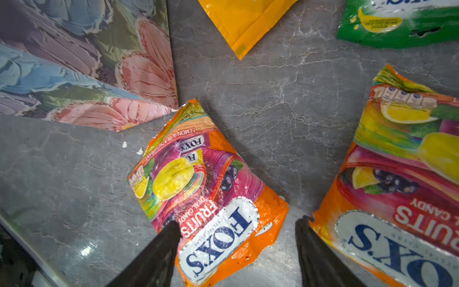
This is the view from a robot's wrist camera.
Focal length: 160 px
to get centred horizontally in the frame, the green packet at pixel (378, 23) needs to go left.
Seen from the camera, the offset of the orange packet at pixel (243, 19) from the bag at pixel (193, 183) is 2 in right, 6 in up and 0 in forward.
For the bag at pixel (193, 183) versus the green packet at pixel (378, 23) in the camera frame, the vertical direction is down.
